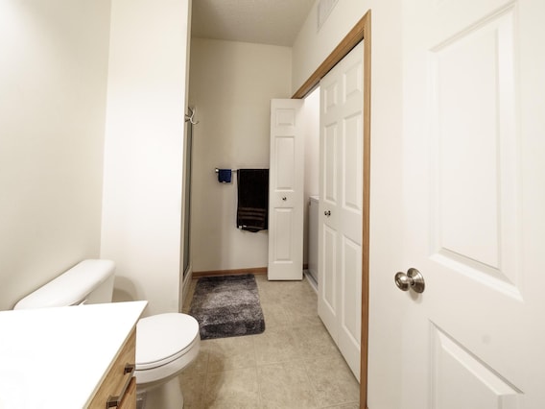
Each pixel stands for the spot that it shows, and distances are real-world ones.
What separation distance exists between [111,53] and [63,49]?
1.61 feet

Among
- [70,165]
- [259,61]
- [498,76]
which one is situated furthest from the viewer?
[259,61]

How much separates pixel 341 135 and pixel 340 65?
48 cm

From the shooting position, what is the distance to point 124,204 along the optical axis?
1.55m

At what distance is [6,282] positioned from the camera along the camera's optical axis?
0.84 metres

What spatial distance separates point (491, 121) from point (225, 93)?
2713 millimetres

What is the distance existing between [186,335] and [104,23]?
1.86 metres

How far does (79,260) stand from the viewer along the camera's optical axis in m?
1.30

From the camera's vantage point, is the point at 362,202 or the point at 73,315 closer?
the point at 73,315

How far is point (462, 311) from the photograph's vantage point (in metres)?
0.54

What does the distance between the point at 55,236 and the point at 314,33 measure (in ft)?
7.59

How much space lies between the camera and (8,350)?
0.53m

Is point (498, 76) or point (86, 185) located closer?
point (498, 76)

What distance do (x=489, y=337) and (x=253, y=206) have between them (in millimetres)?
2359

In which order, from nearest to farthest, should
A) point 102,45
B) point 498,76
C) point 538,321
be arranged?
point 538,321 → point 498,76 → point 102,45

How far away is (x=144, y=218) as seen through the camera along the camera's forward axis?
158 cm

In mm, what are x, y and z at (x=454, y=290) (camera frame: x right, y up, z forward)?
(426, -201, 563)

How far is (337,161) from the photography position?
1640 millimetres

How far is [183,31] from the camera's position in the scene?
1596mm

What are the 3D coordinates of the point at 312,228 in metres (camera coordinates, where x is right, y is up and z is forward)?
(0.47, -0.29, 2.85)

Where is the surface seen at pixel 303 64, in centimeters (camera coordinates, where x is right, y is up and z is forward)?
(31, 139, 237)

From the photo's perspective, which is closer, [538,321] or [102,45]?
[538,321]

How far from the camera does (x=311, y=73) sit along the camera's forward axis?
2.10 m
